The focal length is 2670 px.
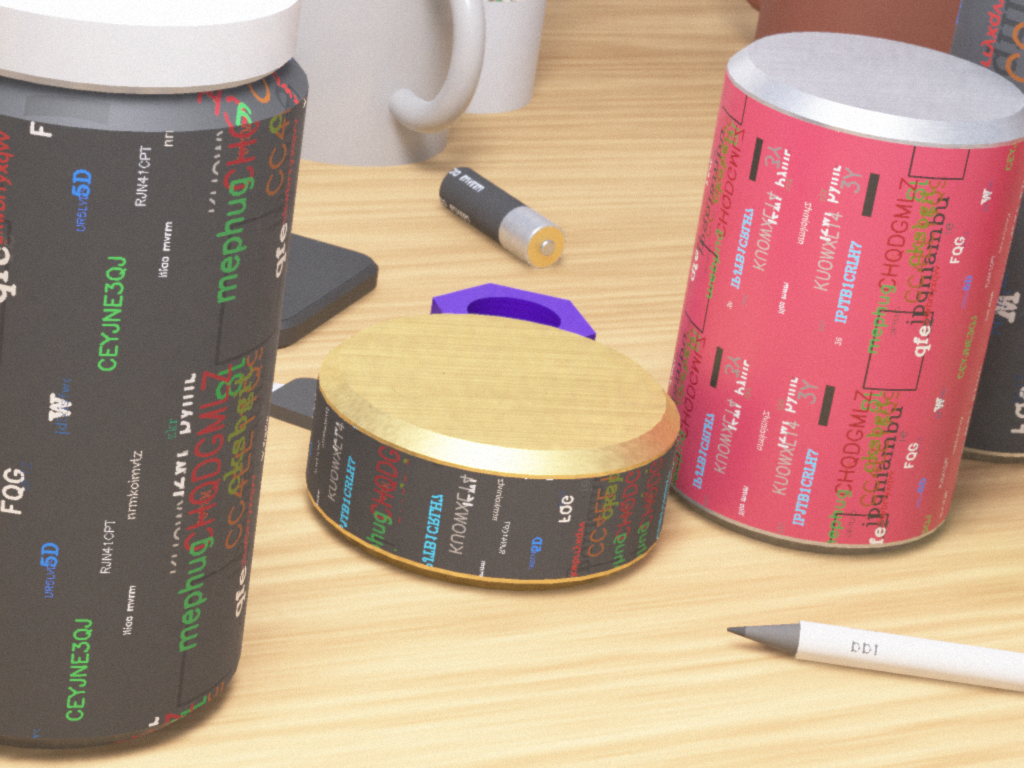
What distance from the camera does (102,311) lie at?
0.471 m

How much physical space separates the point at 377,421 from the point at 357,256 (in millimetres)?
169

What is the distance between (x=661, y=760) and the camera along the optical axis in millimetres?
542

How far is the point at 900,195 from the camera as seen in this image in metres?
0.601

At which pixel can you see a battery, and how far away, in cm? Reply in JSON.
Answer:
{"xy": [502, 217], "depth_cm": 79.5}

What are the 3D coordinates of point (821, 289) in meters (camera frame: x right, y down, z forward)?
(0.071, -0.022, 0.612)

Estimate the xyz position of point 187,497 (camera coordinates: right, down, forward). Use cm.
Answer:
(-6.0, 2.1, 49.6)

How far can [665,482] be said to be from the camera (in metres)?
0.615

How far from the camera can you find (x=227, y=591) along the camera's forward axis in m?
0.519

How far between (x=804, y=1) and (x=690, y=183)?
0.099 metres

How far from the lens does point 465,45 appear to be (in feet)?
2.660

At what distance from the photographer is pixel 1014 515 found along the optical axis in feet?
2.224

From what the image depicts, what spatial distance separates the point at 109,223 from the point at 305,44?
0.381 metres

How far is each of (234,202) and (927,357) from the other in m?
0.207

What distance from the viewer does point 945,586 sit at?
0.634m

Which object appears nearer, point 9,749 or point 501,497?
point 9,749

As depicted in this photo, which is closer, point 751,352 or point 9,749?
point 9,749

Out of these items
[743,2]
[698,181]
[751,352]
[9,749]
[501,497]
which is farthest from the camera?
[743,2]
